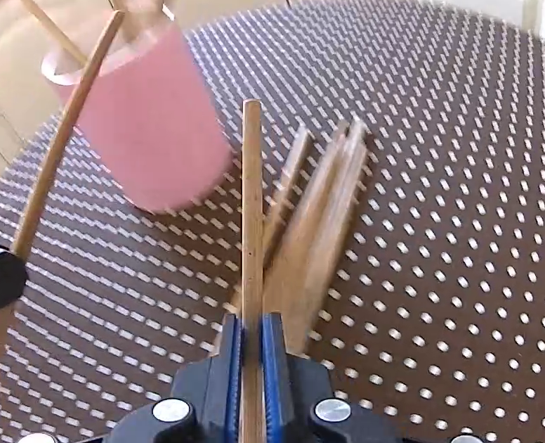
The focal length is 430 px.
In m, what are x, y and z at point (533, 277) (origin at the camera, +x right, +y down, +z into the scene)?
(0.134, 0.029, 0.192)

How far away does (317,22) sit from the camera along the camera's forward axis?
37.8 centimetres

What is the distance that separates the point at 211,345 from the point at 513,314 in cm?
15.0

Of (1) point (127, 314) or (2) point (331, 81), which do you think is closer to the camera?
(1) point (127, 314)

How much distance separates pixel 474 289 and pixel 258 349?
129mm

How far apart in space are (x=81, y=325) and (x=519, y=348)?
238mm

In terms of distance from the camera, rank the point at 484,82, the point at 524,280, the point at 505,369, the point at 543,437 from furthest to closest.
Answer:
the point at 484,82 → the point at 524,280 → the point at 505,369 → the point at 543,437

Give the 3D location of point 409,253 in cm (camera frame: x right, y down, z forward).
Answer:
(7.1, 1.6, 21.7)

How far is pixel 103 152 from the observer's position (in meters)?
0.234

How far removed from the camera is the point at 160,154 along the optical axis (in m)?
0.234

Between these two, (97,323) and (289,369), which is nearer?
(289,369)

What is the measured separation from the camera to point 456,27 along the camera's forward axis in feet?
1.080

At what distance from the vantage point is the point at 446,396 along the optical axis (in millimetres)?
169

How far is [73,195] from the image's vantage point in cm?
31.0

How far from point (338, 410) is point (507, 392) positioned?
130 mm

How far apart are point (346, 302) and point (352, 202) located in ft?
0.200

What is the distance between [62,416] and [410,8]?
0.427 m

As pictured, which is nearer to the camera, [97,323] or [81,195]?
[97,323]

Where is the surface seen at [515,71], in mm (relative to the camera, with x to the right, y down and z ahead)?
(189, -114, 282)

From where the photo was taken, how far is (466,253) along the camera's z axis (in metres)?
0.208

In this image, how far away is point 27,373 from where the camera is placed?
0.222m

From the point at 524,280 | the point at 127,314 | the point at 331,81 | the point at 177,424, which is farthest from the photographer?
the point at 331,81

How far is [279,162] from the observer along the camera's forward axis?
27.7 cm
